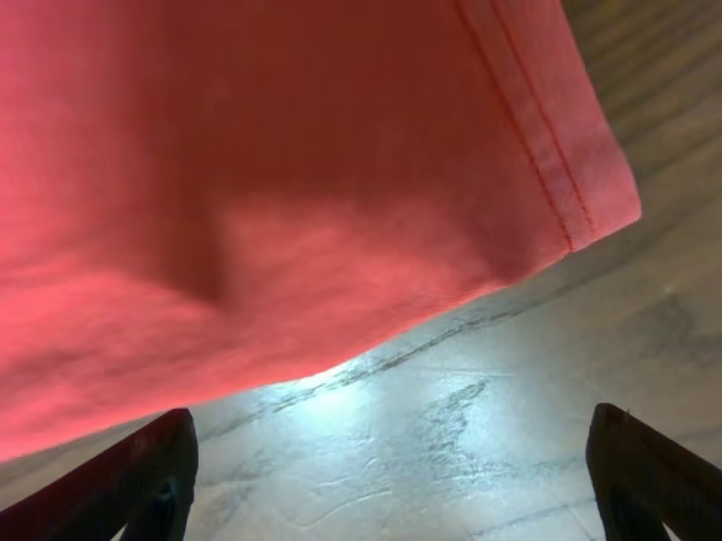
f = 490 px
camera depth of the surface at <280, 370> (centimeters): 13.3
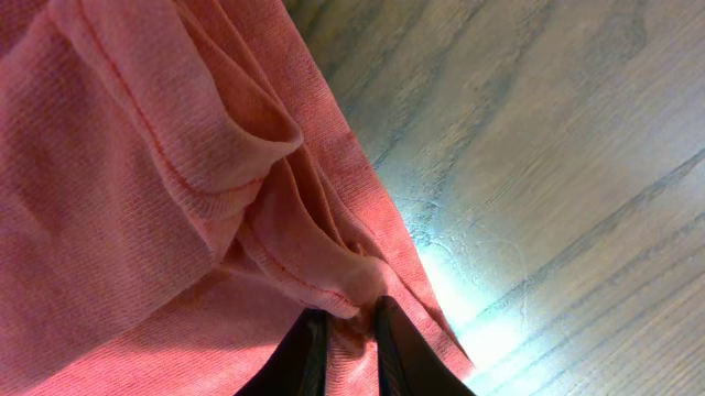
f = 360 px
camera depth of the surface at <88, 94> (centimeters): 7.0
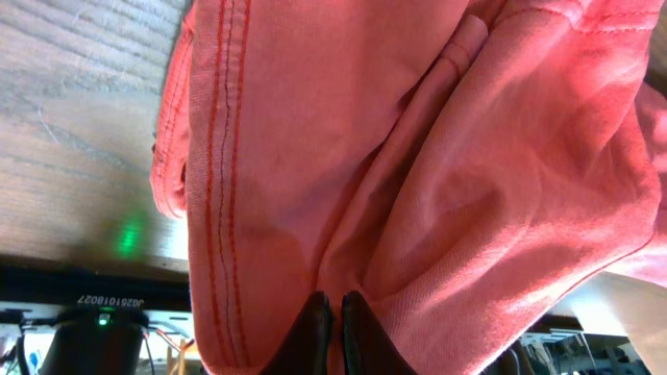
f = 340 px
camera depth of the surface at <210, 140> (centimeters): 13.2
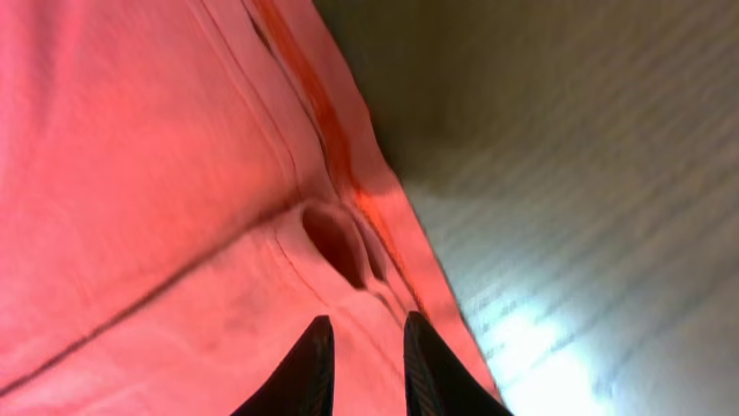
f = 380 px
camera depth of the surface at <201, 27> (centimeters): 13.4
